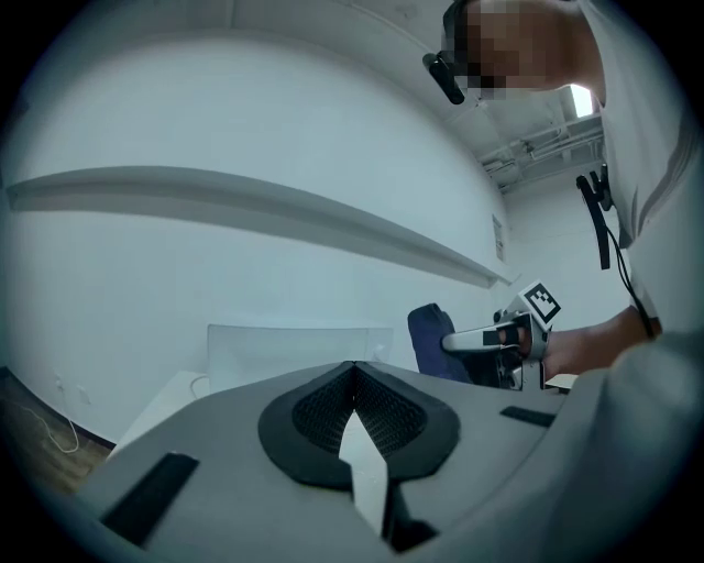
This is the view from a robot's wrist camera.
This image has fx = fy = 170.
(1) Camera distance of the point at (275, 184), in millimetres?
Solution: 546 millimetres
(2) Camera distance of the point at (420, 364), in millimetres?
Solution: 224 millimetres
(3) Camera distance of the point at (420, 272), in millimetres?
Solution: 1113 millimetres
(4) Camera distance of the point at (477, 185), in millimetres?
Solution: 1499 millimetres
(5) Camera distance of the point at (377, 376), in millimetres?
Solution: 85 millimetres
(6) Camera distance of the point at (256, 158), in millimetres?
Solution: 507 millimetres
